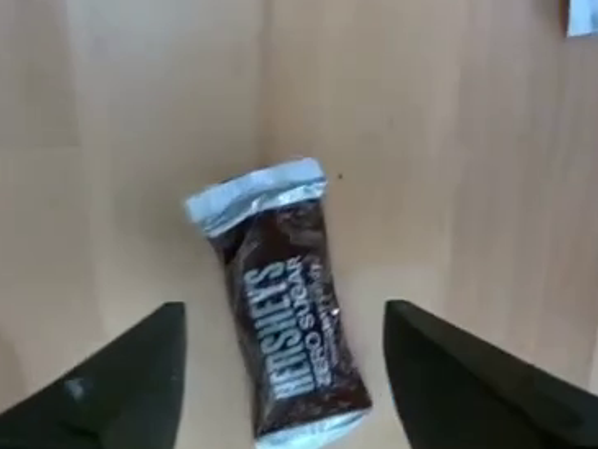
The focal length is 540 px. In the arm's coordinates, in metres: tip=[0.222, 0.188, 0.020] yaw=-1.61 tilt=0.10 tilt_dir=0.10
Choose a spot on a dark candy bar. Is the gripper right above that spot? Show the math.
Dark candy bar: pixel (292, 364)
Going straight down, the gripper lands at: (295, 307)
Error right in the picture ~ 0.001 m
Error up in the picture ~ -0.013 m
Picture right, in the arm's axes = (cos(yaw), sin(yaw)) = (cos(-1.61), sin(-1.61)) = (-0.039, -0.999)
Picture up, in the arm's axes = (-sin(yaw), cos(yaw)) = (0.999, -0.039)
Move = error right * picture right + error up * picture up = 0.001 * (-0.039, -0.999) + (-0.013) * (0.999, -0.039) = (-0.013, 0.000) m
Goal = tip + move = (0.222, 0.188) + (-0.013, 0.000) = (0.209, 0.188) m
Distance to move = sqrt((-0.013)**2 + 0.000**2) = 0.013 m
Lined up (within 0.02 m)? 0.013 < 0.02, so yes
